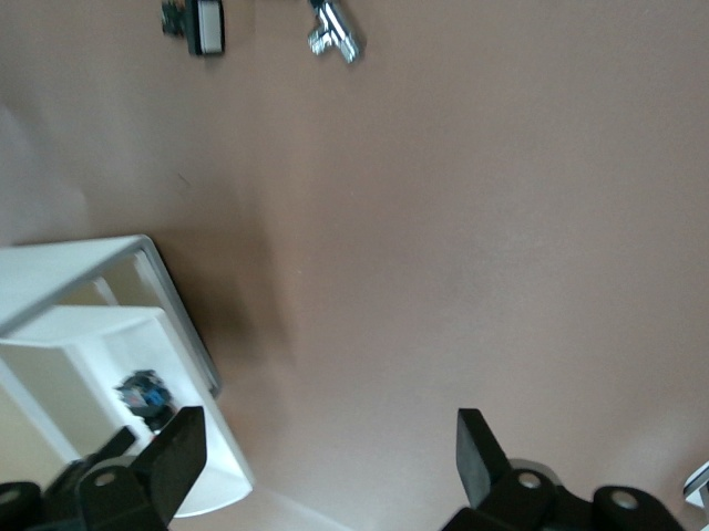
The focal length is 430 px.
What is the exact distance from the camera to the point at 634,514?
91 millimetres

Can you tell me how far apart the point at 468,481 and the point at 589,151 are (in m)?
0.30

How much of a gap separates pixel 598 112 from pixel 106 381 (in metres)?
0.56

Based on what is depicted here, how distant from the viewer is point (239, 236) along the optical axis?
51.8 centimetres

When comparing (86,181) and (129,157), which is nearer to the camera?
(129,157)

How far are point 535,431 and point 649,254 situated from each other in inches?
9.70

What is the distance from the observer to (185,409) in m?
0.15

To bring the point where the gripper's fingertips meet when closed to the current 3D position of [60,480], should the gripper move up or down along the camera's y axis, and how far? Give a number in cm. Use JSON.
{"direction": "down", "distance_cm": 5.5}

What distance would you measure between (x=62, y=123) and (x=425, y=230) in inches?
18.68

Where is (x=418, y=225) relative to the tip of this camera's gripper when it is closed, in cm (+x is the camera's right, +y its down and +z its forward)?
(7.0, -10.7, 26.0)

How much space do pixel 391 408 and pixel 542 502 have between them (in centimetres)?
48.5

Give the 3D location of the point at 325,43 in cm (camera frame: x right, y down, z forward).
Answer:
(-2.8, -19.1, 35.9)

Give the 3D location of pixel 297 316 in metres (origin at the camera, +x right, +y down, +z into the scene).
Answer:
(-0.077, 0.060, 0.548)

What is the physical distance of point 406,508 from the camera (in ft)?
2.17

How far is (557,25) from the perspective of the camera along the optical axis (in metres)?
0.31

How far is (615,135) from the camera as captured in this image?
0.33m

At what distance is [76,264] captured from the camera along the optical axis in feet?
1.69

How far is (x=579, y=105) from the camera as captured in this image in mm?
326

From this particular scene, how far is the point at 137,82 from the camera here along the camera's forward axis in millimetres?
464

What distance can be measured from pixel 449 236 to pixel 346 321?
6.85 inches

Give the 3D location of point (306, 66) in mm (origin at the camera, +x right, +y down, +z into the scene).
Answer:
(-47, -186, 390)

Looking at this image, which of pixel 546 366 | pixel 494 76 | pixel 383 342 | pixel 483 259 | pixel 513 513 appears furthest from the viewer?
pixel 383 342

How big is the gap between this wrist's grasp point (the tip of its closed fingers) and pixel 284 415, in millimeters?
534

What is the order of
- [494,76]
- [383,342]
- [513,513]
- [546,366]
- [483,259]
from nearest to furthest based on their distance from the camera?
[513,513]
[494,76]
[483,259]
[546,366]
[383,342]

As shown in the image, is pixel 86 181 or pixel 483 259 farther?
pixel 86 181

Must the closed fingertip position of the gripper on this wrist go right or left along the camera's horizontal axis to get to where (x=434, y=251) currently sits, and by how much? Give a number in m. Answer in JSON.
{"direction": "right", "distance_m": 0.087}
